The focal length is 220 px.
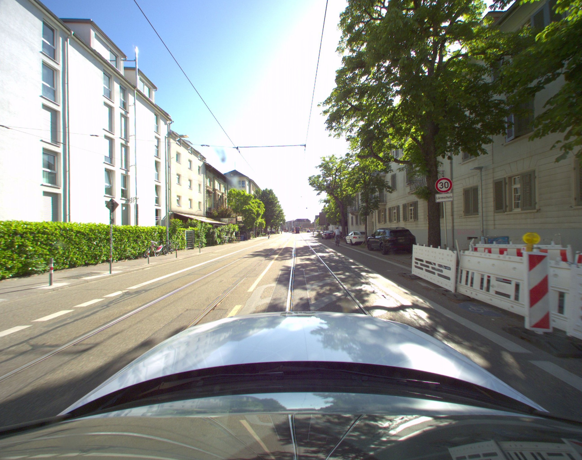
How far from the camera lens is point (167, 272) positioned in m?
8.71

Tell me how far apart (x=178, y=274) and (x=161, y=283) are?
1269mm

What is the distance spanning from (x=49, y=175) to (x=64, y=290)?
42.7ft

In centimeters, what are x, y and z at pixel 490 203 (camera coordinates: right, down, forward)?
(1029, -133, 1147)

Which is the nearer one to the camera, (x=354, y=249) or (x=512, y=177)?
(x=512, y=177)

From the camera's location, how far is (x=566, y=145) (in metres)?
3.89

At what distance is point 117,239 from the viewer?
39.0ft

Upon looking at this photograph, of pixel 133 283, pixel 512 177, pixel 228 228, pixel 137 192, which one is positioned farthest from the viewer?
pixel 228 228

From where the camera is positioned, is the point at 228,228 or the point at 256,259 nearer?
the point at 256,259

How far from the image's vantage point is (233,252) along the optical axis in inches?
661

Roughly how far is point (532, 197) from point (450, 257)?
26.1 feet

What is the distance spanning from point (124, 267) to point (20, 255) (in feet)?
10.3

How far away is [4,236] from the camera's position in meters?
7.27

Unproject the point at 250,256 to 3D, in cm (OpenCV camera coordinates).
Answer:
(-268, 166, 1320)

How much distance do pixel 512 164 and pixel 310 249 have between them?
40.2ft

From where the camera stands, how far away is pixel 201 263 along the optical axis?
1091cm

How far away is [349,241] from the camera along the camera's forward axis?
2226 centimetres

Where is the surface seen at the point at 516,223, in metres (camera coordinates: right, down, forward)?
(10.32, -0.26, 10.14)

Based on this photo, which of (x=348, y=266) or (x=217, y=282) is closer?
(x=217, y=282)

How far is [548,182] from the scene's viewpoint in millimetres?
8871

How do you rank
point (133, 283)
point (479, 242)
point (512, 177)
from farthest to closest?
point (512, 177)
point (133, 283)
point (479, 242)

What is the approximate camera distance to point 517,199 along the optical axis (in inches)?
415

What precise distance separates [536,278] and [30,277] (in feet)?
45.3
